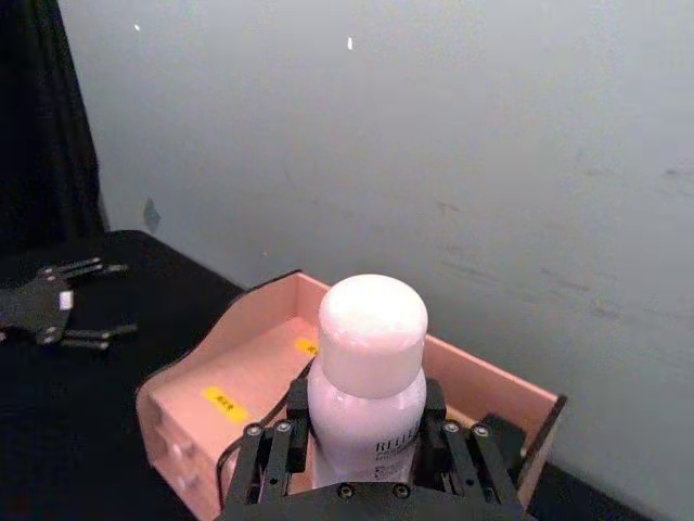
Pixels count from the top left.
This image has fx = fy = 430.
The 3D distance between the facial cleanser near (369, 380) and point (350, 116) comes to 39cm.
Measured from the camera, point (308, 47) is 47cm away.
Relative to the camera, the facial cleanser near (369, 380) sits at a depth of 12cm.
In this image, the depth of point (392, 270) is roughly 49cm.
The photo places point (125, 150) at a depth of 83cm.
